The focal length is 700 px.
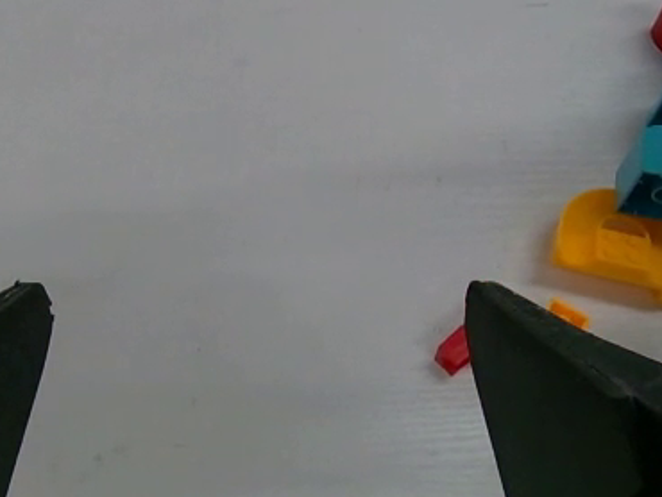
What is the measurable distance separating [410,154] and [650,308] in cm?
11.4

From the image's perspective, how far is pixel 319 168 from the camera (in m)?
0.312

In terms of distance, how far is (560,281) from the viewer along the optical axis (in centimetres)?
28.5

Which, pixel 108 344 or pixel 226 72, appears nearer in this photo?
pixel 108 344

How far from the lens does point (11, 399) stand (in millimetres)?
129

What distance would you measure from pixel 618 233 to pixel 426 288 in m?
0.075

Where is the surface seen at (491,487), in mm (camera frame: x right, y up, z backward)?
(56, -83, -252)

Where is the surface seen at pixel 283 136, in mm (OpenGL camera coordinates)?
(-22, 52, -320)

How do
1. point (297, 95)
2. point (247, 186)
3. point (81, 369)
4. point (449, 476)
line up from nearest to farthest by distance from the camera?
point (449, 476) < point (81, 369) < point (247, 186) < point (297, 95)

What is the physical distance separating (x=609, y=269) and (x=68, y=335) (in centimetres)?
21.3

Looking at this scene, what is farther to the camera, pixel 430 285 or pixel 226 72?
pixel 226 72

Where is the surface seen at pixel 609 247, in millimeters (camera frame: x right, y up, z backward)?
(103, 1, -268)

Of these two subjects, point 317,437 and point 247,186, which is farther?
point 247,186

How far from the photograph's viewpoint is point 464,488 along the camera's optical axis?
0.826 ft

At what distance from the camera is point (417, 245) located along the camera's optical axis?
0.964 feet

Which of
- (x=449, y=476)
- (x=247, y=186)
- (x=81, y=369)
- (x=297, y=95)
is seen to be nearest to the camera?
(x=449, y=476)

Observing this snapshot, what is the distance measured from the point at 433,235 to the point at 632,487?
0.707 feet

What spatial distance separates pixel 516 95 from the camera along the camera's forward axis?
1.068 ft

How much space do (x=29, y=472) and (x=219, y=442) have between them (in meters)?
0.073

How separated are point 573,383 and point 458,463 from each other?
0.553ft

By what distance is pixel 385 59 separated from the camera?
338mm

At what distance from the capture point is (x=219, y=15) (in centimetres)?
35.5

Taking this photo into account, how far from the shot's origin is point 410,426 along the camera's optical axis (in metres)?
0.262
